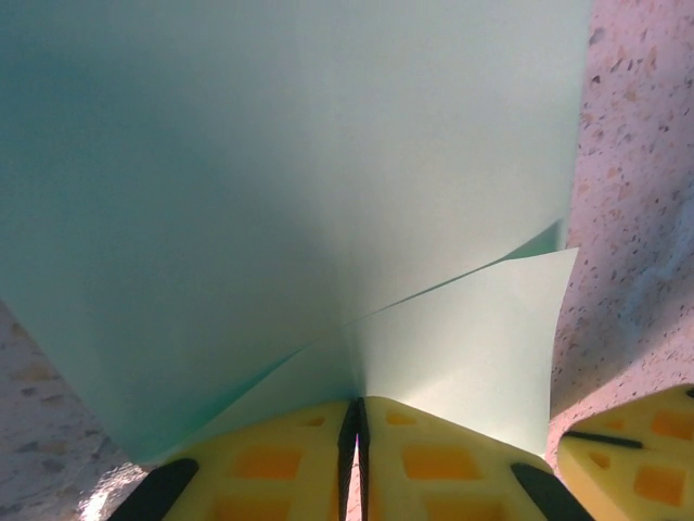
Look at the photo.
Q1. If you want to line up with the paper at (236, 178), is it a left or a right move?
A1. left

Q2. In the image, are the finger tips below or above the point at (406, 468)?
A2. above

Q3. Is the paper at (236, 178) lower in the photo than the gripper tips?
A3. no

